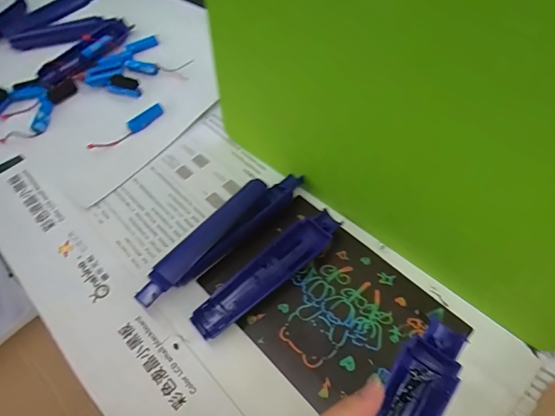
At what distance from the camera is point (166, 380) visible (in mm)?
334

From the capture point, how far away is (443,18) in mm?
550

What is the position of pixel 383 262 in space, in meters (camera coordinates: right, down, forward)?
(0.104, 0.053, 0.384)

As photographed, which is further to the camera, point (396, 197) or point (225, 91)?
point (396, 197)

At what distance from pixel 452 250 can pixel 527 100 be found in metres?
0.26

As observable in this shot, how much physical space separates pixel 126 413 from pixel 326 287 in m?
0.20

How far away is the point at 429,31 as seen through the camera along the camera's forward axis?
55.0 centimetres

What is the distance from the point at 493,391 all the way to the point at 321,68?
15.00 inches

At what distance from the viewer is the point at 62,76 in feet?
1.68

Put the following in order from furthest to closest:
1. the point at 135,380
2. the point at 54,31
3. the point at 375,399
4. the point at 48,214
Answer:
the point at 54,31 > the point at 48,214 > the point at 135,380 > the point at 375,399

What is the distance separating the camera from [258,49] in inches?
15.85

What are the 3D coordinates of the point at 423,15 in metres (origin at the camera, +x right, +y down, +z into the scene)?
(0.199, -0.263, 0.535)

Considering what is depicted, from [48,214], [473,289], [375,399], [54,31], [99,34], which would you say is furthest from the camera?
[473,289]

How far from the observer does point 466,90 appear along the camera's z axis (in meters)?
0.60

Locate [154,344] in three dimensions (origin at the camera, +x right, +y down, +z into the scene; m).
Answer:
(-0.110, 0.122, 0.352)

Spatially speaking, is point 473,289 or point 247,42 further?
point 473,289

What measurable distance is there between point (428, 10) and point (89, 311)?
55.7 centimetres

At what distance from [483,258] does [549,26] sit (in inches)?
14.31

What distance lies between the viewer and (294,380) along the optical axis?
33.1 cm

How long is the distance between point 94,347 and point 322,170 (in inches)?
14.53

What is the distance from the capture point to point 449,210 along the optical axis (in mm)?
654

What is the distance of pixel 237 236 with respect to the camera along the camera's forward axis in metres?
0.39
